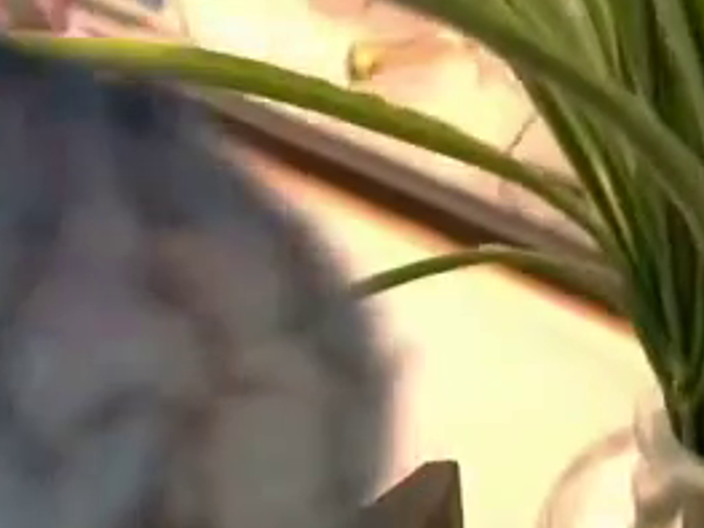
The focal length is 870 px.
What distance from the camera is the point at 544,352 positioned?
0.358 m

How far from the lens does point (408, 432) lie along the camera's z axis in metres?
0.326

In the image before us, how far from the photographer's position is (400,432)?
1.070ft

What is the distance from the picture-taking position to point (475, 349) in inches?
14.26

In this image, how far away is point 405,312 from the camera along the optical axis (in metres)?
0.384

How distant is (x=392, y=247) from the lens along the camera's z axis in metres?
0.424

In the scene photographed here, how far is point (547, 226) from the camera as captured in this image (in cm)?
40.8

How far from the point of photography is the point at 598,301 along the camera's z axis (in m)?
0.381

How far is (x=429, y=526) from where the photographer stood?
0.081 metres
